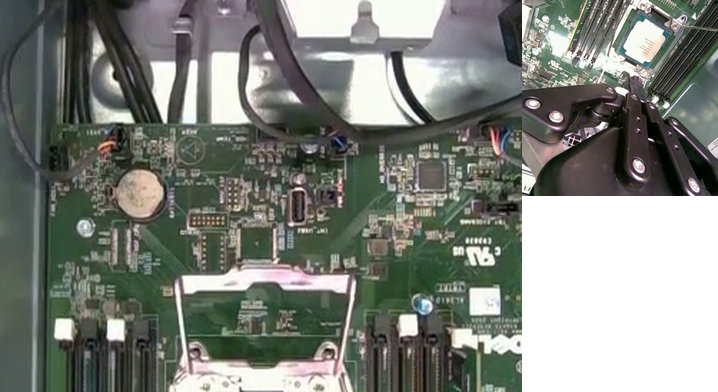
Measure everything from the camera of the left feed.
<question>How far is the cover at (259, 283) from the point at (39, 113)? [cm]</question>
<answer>approximately 11.5cm</answer>
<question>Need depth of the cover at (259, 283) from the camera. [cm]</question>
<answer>approximately 23.5cm</answer>
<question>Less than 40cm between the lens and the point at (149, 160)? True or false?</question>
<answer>true</answer>
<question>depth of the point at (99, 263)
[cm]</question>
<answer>approximately 23.7cm</answer>
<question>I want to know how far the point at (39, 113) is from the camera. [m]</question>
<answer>approximately 0.233m</answer>
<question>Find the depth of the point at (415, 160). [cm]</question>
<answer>approximately 24.2cm</answer>
